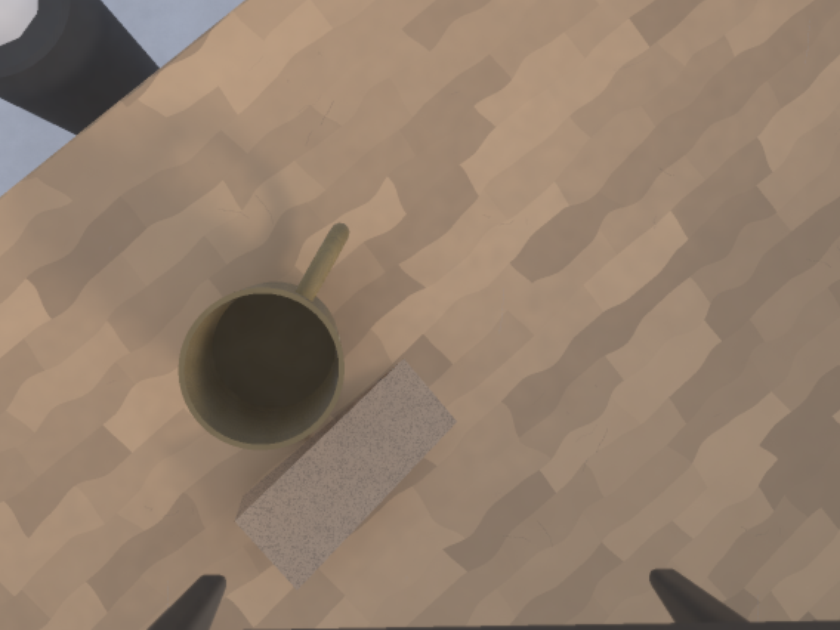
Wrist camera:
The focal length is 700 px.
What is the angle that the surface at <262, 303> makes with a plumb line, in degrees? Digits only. 90
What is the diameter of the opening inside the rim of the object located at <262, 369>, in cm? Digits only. 7.0
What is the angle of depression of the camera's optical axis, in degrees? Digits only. 81
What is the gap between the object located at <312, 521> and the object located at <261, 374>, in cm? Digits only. 1.8
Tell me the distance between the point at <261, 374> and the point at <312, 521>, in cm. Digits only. 8.6
